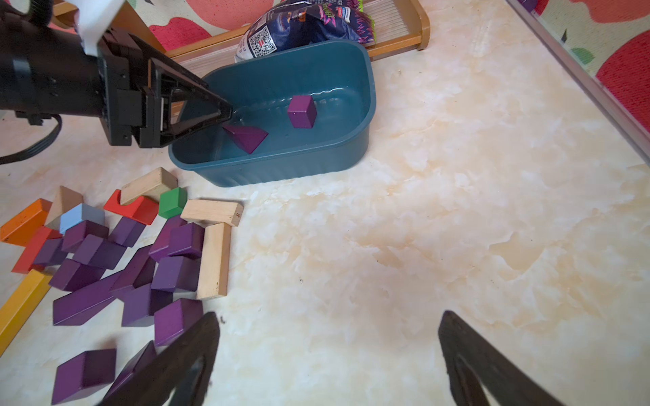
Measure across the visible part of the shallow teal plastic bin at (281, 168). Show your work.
Physical size ≈ 16.8 cm
Edge pixels: (261, 56), (281, 179)
Apparent size = √((281 − 261)² + (179 − 56)²) = 125 px
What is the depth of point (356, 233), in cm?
24.2
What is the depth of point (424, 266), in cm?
21.4
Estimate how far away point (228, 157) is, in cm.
32.9
